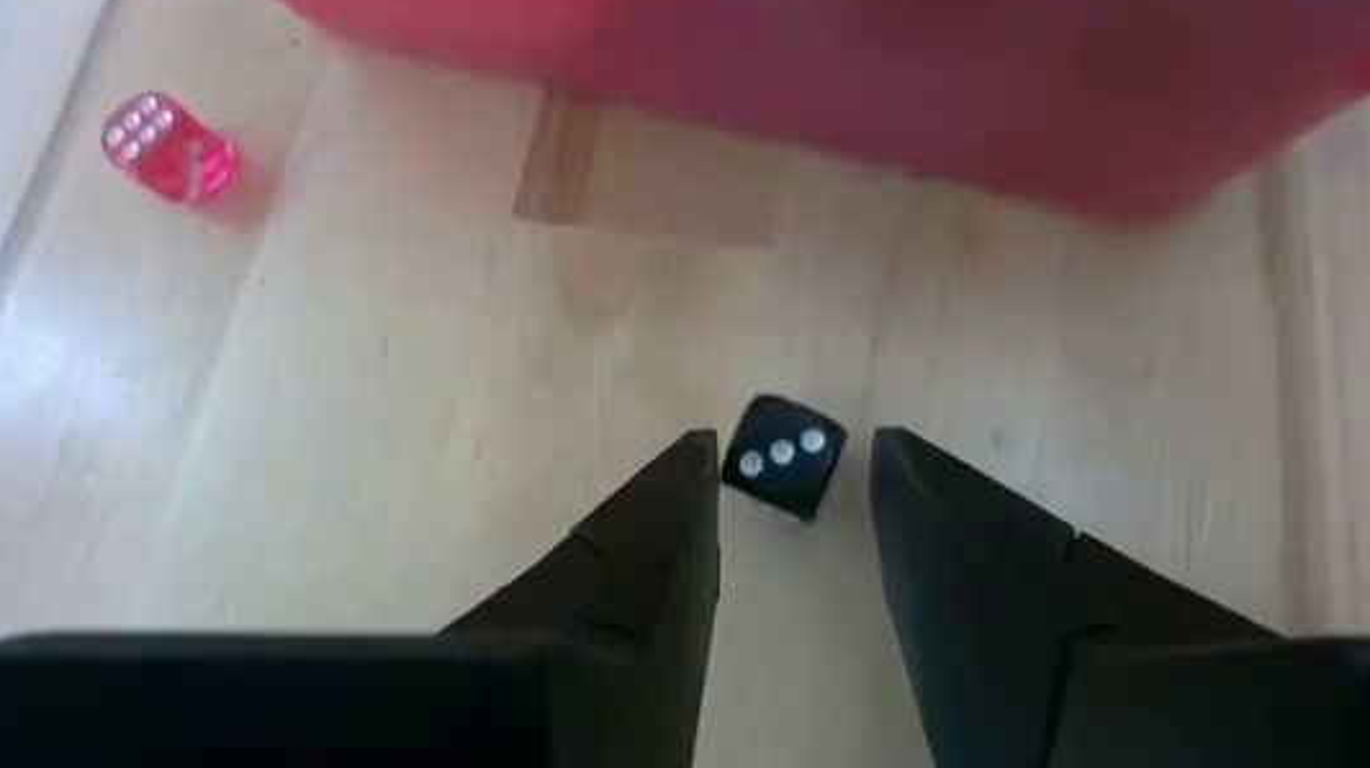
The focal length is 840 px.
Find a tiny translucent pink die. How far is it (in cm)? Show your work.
Location: (170, 147)
Edges: (147, 186), (196, 116)
Span in pixels = √((196 - 147)² + (186 - 116)²) = 85 px
Actual span ≈ 1.4 cm
Depth = focal length · actual span / span in pixels = 840 · 1.4 / 85 = 13.8 cm
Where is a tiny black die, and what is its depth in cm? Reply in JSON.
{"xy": [785, 461], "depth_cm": 11.1}
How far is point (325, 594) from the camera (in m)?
0.12
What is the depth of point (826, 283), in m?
0.13
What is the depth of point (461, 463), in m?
0.12
